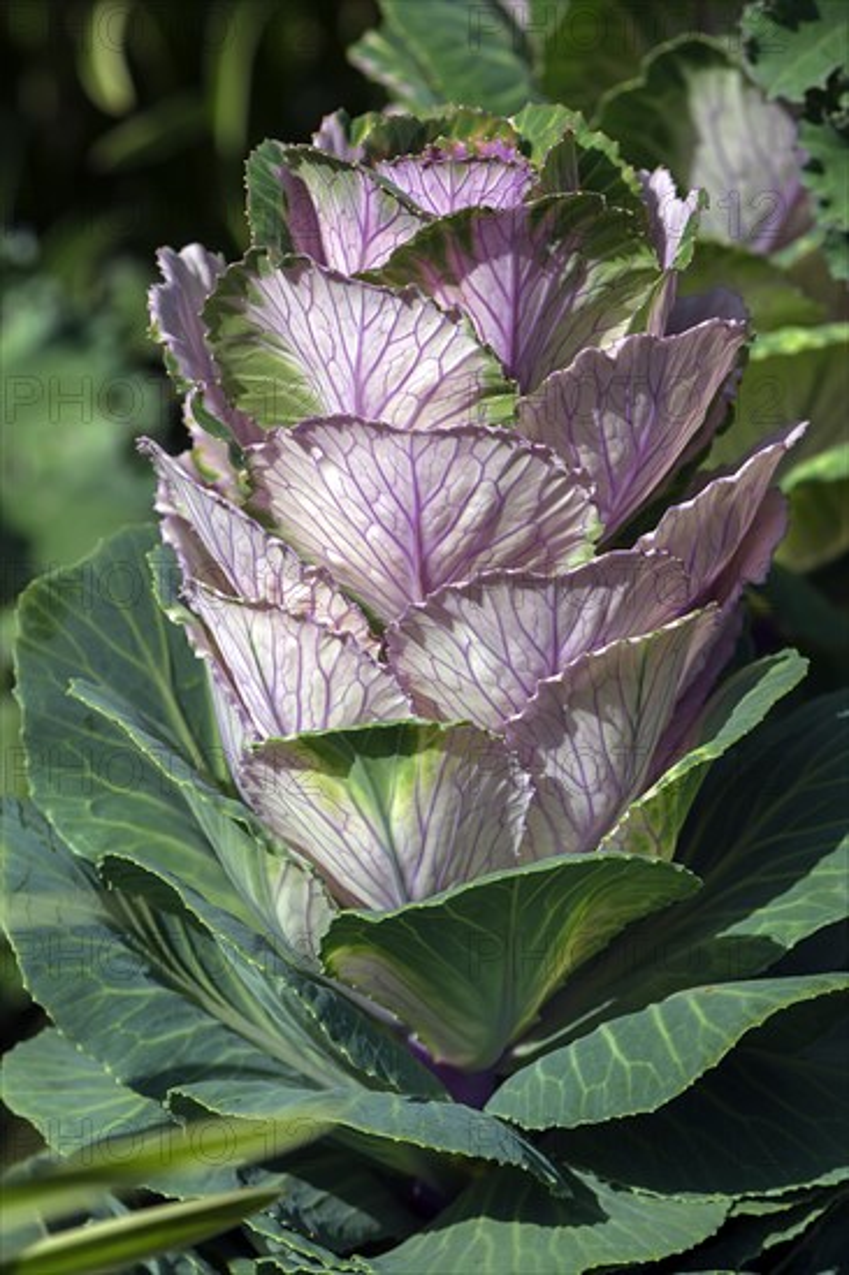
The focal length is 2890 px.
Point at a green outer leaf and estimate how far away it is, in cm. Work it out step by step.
Location: (258, 946)
Edge pixels: (77, 682), (421, 1095)
Size in the image = sqrt((421 - 77)^2 + (1095 - 682)^2) = 537 px
Actual size: about 14.8 cm
Depth = focal length * actual size / size in the image = 2890 * 14.8 / 537 = 79.6 cm
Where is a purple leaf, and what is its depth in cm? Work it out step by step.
Location: (418, 506)
Edge pixels: (258, 492), (592, 520)
Size in the image = sqrt((592 - 258)^2 + (520 - 492)^2) = 335 px
Actual size: about 8.9 cm
Depth = focal length * actual size / size in the image = 2890 * 8.9 / 335 = 76.8 cm
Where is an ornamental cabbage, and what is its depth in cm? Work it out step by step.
Location: (458, 499)
Edge pixels: (444, 1048), (458, 117)
Size in the image = sqrt((458 - 444)^2 + (1048 - 117)^2) = 931 px
Actual size: about 25.0 cm
Depth = focal length * actual size / size in the image = 2890 * 25.0 / 931 = 77.6 cm
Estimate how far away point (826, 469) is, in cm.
104.8
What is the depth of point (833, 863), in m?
0.842
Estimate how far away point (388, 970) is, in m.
0.803
